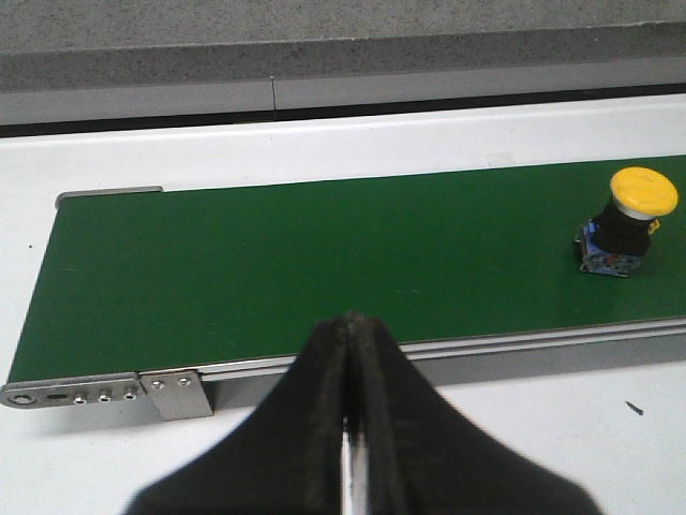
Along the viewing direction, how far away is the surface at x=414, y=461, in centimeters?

Approx. 6.7 centimeters

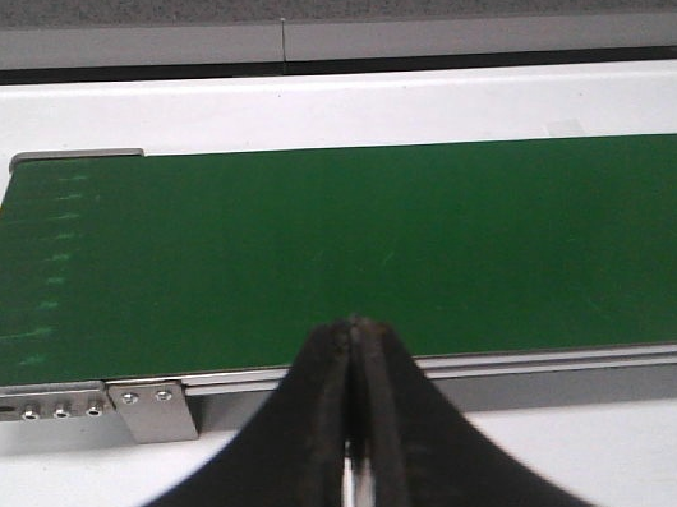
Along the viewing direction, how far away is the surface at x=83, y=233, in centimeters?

Approx. 34.7 centimeters

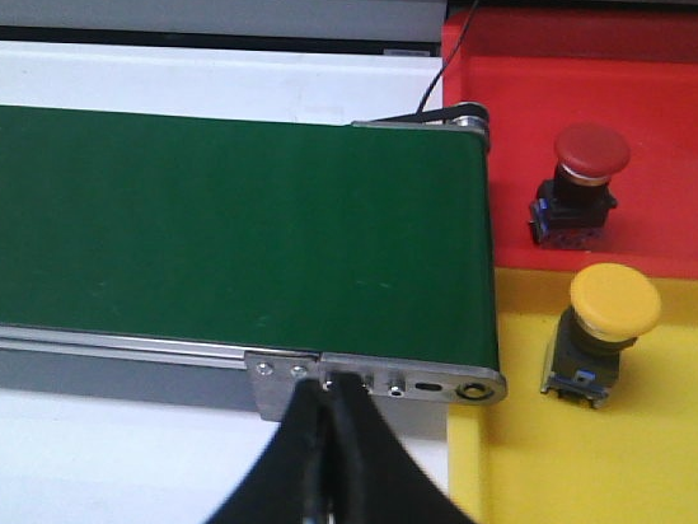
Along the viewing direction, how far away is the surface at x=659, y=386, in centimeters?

Approx. 34.0 centimeters

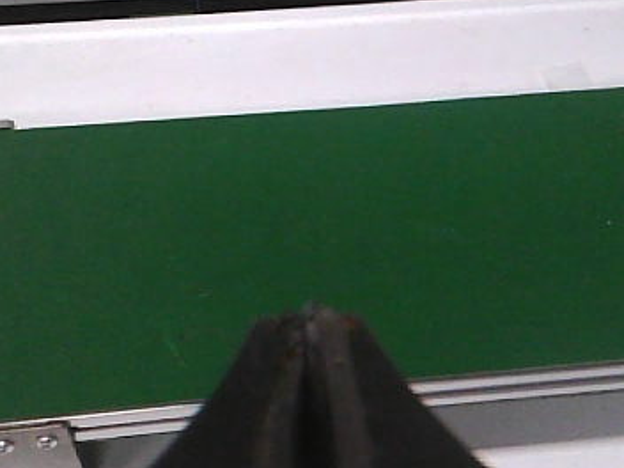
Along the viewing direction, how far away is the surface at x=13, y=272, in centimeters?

Approx. 35.9 centimeters

